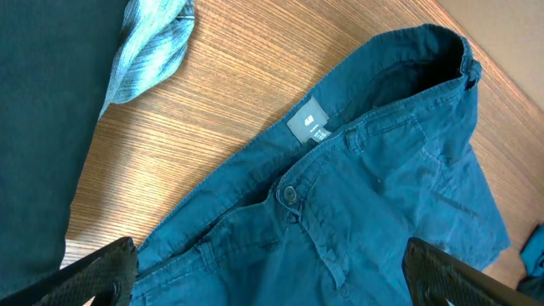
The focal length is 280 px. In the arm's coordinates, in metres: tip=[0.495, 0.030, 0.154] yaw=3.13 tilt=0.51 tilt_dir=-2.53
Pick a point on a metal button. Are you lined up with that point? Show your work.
Metal button: at (290, 192)
Going straight down, the gripper lands at: (194, 161)
Gap right in the picture ~ 0.072 m
Gap up in the picture ~ -0.023 m
Picture right, in the arm's axes = (cos(yaw), sin(yaw)) = (cos(3.13), sin(3.13)) = (-1.000, 0.012)
Picture up, in the arm's axes = (-sin(yaw), cos(yaw)) = (-0.012, -1.000)
Move = gap right * picture right + gap up * picture up = 0.072 * (-1.000, 0.012) + (-0.023) * (-0.012, -1.000) = (-0.072, 0.024) m
New position = tip + move = (0.495, 0.030) + (-0.072, 0.024) = (0.423, 0.054) m
Distance to move = sqrt((-0.072)**2 + 0.024**2) = 0.076 m
Lined up (within 0.02 m)? 0.076 >= 0.02, so no
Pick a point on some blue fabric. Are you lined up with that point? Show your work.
Blue fabric: at (159, 19)
Going straight down, the gripper lands at: (194, 161)
Gap right in the picture ~ -0.026 m
Gap up in the picture ~ 0.103 m
Picture right, in the arm's axes = (cos(yaw), sin(yaw)) = (cos(3.13), sin(3.13)) = (-1.000, 0.012)
Picture up, in the arm's axes = (-sin(yaw), cos(yaw)) = (-0.012, -1.000)
Move = gap right * picture right + gap up * picture up = -0.026 * (-1.000, 0.012) + 0.103 * (-0.012, -1.000) = (0.025, -0.103) m
New position = tip + move = (0.495, 0.030) + (0.025, -0.103) = (0.520, -0.073) m
Distance to move = sqrt(0.025**2 + (-0.103)**2) = 0.106 m
Lined up (within 0.02 m)? 0.106 >= 0.02, so no
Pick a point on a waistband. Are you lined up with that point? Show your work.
Waistband: at (389, 43)
Going straight down, the gripper lands at: (194, 161)
Gap right in the picture ~ 0.171 m
Gap up in the picture ~ 0.108 m
Picture right, in the arm's axes = (cos(yaw), sin(yaw)) = (cos(3.13), sin(3.13)) = (-1.000, 0.012)
Picture up, in the arm's axes = (-sin(yaw), cos(yaw)) = (-0.012, -1.000)
Move = gap right * picture right + gap up * picture up = 0.171 * (-1.000, 0.012) + 0.108 * (-0.012, -1.000) = (-0.172, -0.106) m
New position = tip + move = (0.495, 0.030) + (-0.172, -0.106) = (0.323, -0.076) m
Distance to move = sqrt((-0.172)**2 + (-0.106)**2) = 0.202 m
Lined up (within 0.02 m)? 0.202 >= 0.02, so no
